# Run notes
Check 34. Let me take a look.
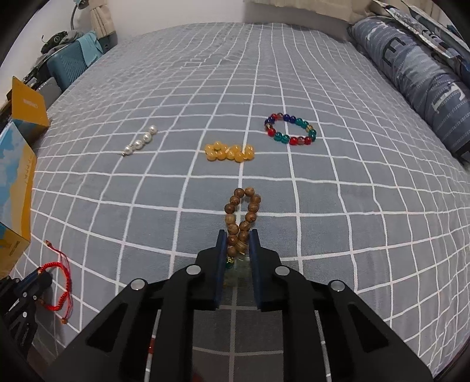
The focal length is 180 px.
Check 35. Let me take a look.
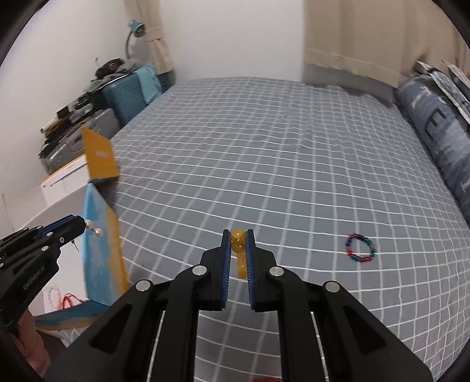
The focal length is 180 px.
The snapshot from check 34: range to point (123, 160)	185 mm.
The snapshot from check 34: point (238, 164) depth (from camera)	178 mm.
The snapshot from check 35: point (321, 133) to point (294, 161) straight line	211 mm.
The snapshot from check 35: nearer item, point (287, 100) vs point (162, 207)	Point (162, 207).
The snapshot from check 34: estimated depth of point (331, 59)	480 mm.
